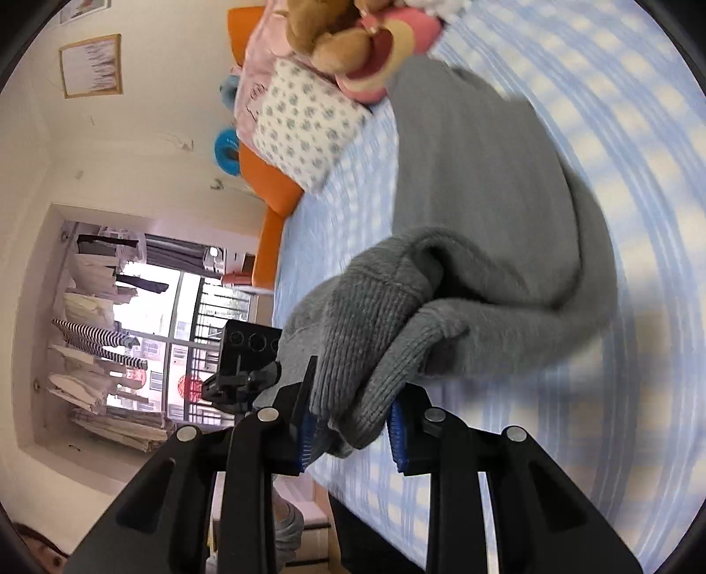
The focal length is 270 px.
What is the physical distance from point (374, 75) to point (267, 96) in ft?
1.310

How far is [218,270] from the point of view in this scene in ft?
9.098

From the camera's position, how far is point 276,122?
718 mm

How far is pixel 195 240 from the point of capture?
163.6 cm

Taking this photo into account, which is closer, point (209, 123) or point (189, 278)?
point (209, 123)

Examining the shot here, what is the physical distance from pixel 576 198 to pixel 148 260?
344.0 centimetres

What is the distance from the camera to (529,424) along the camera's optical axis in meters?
0.158

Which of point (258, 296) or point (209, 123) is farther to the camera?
point (258, 296)

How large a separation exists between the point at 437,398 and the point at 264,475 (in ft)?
0.786

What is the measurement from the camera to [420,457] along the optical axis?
0.064m

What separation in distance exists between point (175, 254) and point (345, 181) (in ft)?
9.286

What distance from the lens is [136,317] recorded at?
2.358 metres

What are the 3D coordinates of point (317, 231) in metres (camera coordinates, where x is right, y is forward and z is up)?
(-0.120, 0.880, 0.208)

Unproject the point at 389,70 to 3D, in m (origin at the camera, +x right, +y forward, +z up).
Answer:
(0.083, 0.465, 0.515)

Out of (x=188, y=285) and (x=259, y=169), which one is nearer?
(x=259, y=169)

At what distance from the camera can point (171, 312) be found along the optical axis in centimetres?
261.2

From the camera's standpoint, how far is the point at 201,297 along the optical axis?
2.868m

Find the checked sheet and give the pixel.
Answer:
[639, 220]
